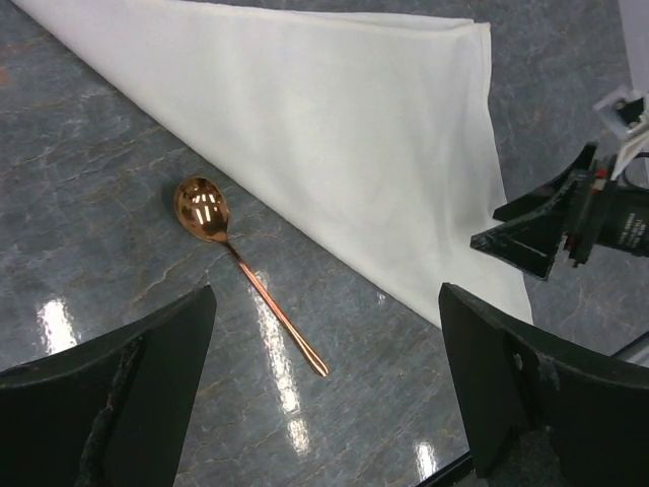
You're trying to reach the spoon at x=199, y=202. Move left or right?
Left.

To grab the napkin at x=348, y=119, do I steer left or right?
Right.

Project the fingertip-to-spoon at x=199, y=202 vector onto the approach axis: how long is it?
Approximately 0.134 meters.

